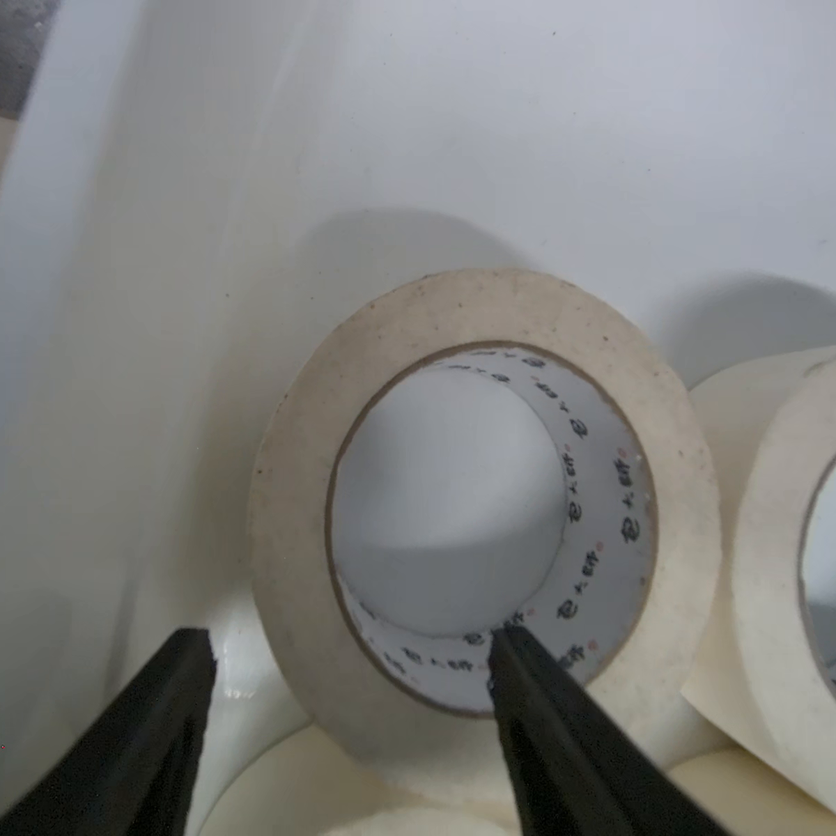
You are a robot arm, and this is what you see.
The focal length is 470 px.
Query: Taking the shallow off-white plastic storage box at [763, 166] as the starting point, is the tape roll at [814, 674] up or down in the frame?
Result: Down.
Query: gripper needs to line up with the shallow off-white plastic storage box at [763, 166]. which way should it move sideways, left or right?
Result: Right.
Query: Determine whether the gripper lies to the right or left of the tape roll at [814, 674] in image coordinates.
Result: Left.
